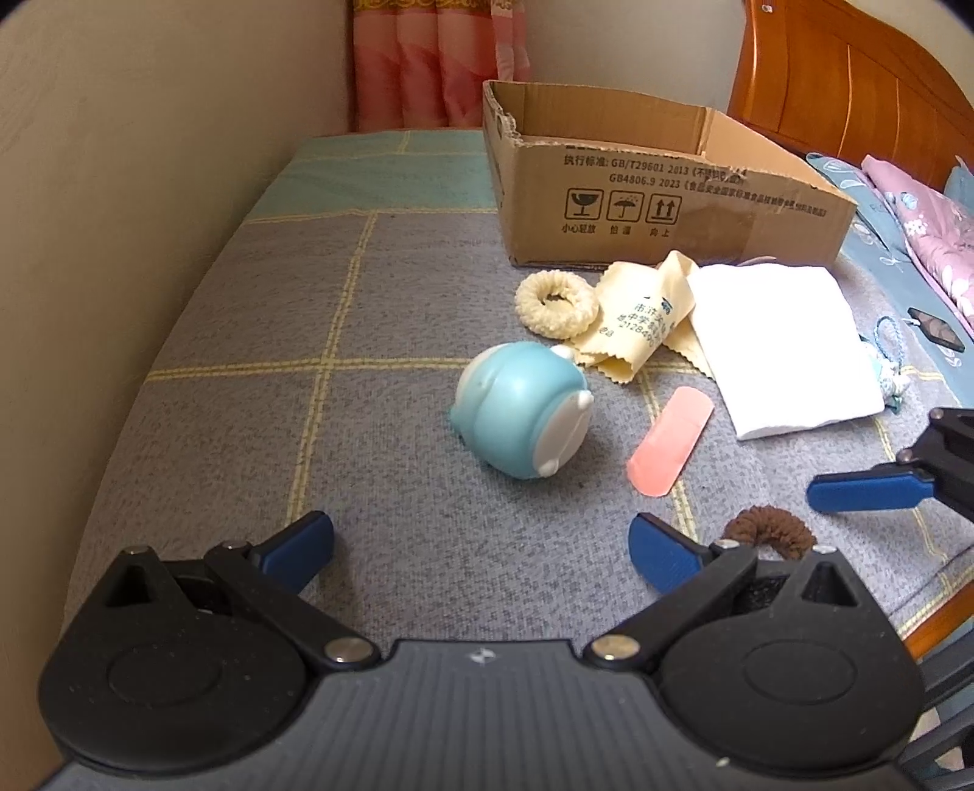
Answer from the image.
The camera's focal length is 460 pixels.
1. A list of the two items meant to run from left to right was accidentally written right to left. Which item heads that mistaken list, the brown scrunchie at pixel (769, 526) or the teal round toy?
The brown scrunchie
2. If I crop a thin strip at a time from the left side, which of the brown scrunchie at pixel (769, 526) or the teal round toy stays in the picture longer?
The brown scrunchie
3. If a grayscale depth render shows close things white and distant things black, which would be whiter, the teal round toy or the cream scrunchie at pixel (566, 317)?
The teal round toy
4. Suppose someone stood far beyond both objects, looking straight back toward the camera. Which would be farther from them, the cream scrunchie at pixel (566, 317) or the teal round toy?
The teal round toy
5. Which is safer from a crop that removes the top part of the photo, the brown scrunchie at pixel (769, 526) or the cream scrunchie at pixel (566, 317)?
The brown scrunchie
